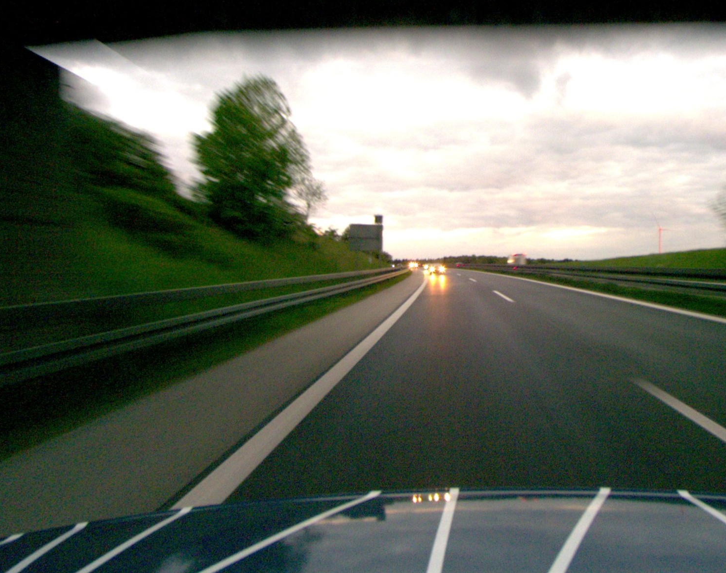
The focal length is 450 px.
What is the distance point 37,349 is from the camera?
890 centimetres

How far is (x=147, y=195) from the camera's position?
22.3m

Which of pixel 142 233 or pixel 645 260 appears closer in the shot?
pixel 142 233

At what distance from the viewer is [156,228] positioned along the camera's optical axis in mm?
18589

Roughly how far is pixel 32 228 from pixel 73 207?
37.0 inches

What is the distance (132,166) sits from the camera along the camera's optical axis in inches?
994

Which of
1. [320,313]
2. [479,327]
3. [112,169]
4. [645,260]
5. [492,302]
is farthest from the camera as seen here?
[645,260]

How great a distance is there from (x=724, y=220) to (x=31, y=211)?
49269 mm

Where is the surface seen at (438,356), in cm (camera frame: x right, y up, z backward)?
(137, -125, -785)

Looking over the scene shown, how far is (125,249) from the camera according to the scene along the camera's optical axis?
650 inches

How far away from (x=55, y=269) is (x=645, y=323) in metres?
11.8

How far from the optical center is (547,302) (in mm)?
15121

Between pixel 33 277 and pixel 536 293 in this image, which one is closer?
pixel 33 277

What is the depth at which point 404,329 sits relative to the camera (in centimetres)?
1138

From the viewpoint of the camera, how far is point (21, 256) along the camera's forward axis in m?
8.55

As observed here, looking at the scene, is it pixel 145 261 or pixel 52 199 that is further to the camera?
pixel 145 261

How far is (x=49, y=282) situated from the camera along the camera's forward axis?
908 cm

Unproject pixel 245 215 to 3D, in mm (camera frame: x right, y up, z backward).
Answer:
(-7136, 4562, -30691)

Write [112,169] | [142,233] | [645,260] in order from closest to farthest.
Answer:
[142,233]
[112,169]
[645,260]

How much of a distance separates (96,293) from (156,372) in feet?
18.8

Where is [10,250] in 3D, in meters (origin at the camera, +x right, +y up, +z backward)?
(-5.41, 0.58, -8.39)

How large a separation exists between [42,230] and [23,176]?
0.92 m

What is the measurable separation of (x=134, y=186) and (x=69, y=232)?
13.3 m
